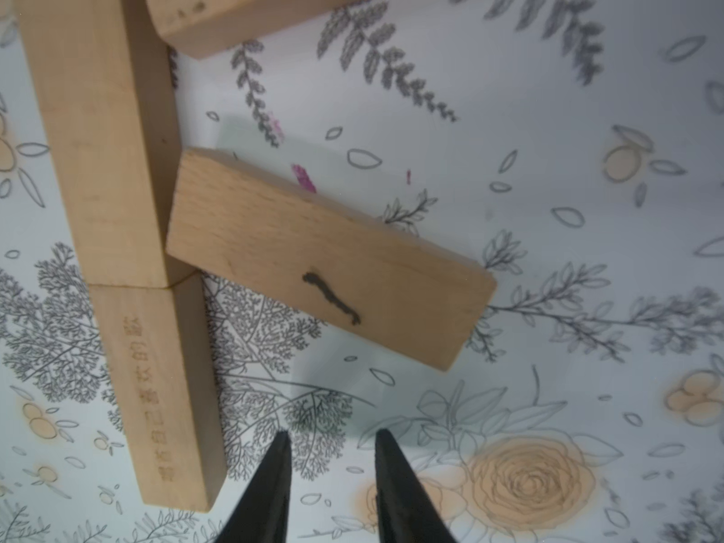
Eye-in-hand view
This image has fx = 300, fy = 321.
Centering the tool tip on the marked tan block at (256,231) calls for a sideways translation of 0.7 in left.
